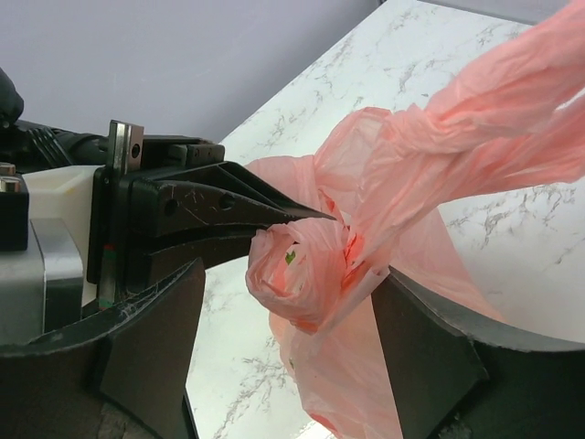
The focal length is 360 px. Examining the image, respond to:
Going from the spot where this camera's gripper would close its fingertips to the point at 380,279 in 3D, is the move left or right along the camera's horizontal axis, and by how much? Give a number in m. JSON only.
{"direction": "right", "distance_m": 0.036}

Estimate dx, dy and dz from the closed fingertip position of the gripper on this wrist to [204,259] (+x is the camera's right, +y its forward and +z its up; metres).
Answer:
(-0.040, 0.023, 0.002)

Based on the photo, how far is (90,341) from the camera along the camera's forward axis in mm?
69

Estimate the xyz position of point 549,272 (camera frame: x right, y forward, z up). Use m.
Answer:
(0.251, 0.343, -0.050)

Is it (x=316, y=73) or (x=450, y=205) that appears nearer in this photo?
(x=450, y=205)

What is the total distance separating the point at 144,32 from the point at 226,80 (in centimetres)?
17.5

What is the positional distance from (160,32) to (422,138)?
66.0cm

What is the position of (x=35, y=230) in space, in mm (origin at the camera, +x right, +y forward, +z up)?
(-72, 100, -3)

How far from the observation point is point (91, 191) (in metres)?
0.13

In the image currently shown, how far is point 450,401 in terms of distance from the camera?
0.252 ft

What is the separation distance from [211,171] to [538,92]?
139 mm

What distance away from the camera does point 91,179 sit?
0.438 feet

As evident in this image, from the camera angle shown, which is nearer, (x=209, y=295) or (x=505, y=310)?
(x=505, y=310)

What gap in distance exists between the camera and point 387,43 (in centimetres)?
65.8

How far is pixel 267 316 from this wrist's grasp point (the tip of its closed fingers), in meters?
0.34

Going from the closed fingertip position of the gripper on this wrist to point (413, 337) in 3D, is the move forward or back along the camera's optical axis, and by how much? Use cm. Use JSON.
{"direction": "back", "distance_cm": 5.0}

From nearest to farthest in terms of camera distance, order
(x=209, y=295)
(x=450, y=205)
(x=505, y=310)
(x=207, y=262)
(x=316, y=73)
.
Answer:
(x=207, y=262)
(x=505, y=310)
(x=450, y=205)
(x=209, y=295)
(x=316, y=73)

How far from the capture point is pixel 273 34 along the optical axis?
736mm

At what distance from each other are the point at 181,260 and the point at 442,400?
116mm

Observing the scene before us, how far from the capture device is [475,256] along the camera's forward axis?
0.38 m

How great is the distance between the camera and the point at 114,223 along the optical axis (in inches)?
5.40

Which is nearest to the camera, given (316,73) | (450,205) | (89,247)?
(89,247)

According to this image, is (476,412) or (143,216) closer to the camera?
(476,412)

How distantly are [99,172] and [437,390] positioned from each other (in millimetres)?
132

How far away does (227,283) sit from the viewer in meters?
0.54

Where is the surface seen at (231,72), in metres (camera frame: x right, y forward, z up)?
(-0.124, 0.746, 0.309)

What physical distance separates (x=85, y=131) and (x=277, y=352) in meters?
0.56
